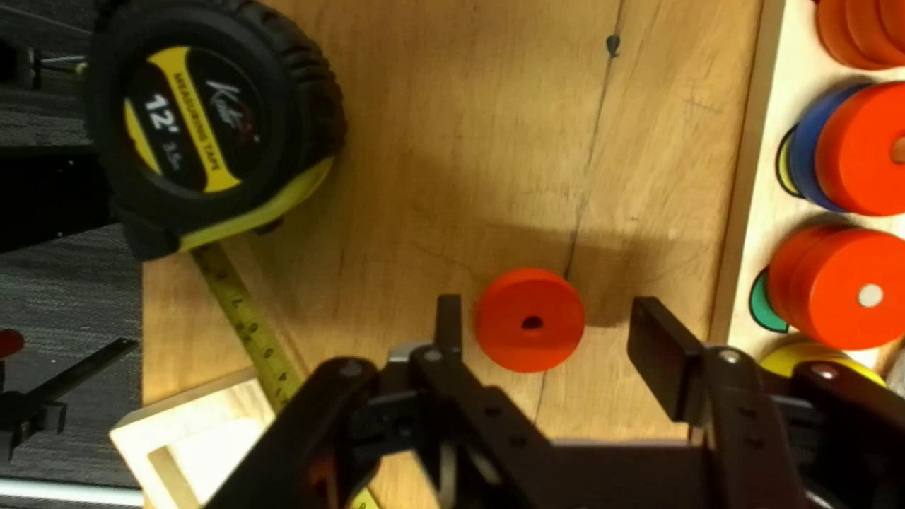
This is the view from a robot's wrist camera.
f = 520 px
**Question:** Suppose the reddish disc at (846,288) got nudged directly away from the orange disc at (529,324). Would it move to the right or left in the image?
**Answer:** right

**Question:** A bar sliding in from the left side of the image would reach which one last, the reddish disc at (846,288) or the orange disc at (529,324)?
**Answer:** the reddish disc

**Question:** Pulling the peg board at (796,73) toward the side edge of the photo it's farthest from: left or right?
**Answer:** left

